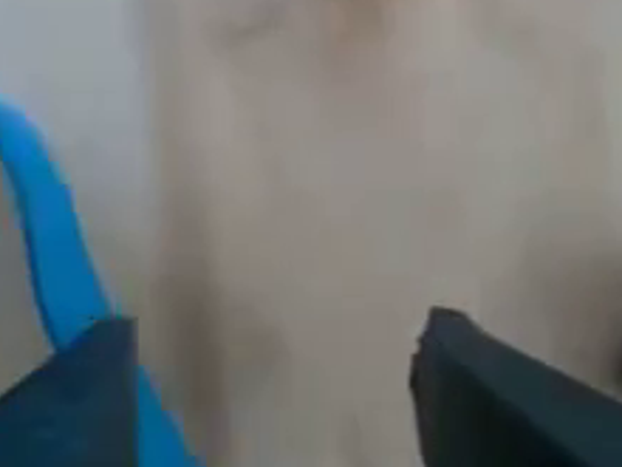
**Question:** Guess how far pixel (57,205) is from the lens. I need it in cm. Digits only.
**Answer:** 12.1

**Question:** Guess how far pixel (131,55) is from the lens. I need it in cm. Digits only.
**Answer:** 12.5

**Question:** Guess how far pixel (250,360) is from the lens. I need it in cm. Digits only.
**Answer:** 12.4

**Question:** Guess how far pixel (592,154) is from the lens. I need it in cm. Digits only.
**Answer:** 13.1

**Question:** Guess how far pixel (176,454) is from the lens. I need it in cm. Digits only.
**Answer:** 12.2

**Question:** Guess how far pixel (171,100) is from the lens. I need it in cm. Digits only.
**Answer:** 12.5

